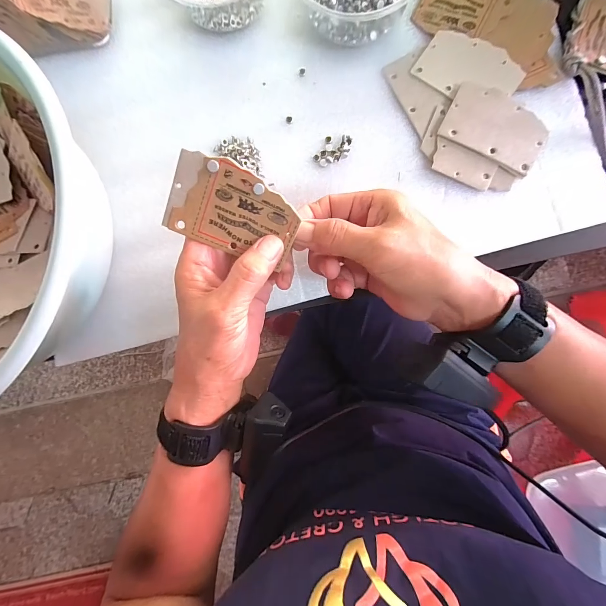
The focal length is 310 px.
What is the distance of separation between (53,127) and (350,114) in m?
0.227

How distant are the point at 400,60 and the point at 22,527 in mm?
1656

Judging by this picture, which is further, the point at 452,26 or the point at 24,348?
the point at 452,26

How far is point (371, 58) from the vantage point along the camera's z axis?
28.3 centimetres

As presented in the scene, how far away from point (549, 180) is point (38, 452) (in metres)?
1.546

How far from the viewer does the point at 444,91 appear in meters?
0.273

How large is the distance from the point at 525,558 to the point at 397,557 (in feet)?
0.234

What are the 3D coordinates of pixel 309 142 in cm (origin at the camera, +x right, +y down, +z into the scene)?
(0.6, -14.8, 28.4)

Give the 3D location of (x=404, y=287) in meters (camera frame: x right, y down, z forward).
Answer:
(0.065, -0.010, 0.196)

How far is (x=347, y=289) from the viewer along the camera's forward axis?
21.3 centimetres

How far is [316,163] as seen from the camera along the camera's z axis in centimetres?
28.3

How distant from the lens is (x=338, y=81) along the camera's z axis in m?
0.286

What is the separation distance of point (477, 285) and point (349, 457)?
0.232 meters

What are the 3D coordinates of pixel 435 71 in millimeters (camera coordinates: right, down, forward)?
(118, -206, 275)

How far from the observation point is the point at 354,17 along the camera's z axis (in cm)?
26.7

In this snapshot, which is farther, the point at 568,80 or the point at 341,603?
the point at 568,80

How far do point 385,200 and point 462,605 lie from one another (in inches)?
9.23

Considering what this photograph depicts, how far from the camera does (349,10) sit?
0.877 ft

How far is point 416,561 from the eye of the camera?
189 millimetres

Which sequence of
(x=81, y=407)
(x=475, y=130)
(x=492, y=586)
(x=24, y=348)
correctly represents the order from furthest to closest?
(x=81, y=407), (x=475, y=130), (x=24, y=348), (x=492, y=586)

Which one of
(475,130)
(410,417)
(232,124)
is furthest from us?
(410,417)

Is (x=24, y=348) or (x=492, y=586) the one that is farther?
(x=24, y=348)

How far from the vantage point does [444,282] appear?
0.617ft
